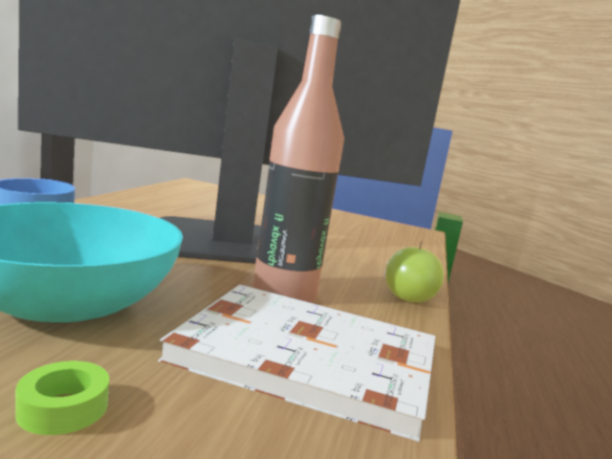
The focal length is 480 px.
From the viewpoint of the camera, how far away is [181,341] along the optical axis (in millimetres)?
385

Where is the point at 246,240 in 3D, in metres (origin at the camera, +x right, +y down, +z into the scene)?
(-0.084, 0.016, 0.688)

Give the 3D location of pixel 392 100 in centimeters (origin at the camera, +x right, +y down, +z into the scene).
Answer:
(12.7, -18.8, 69.4)

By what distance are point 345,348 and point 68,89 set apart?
0.482 m

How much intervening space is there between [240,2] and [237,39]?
0.055 meters

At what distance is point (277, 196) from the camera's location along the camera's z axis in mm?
506

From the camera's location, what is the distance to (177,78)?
2.103 feet

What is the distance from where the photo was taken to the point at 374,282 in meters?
0.642

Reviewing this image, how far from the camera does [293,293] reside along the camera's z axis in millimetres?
526

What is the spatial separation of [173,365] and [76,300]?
89mm

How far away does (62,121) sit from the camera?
0.634 metres

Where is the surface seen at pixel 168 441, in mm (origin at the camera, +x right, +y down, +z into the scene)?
(-85, 131, 304)

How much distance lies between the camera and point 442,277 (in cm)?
57.3

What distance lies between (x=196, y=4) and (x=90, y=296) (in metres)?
0.413

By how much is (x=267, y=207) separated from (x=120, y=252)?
16.4 centimetres

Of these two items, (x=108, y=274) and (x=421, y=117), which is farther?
(x=421, y=117)

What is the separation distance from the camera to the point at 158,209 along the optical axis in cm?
83.7

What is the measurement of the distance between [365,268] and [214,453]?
0.431 m

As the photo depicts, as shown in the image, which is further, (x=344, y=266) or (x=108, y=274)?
(x=344, y=266)

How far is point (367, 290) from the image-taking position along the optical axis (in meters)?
0.610
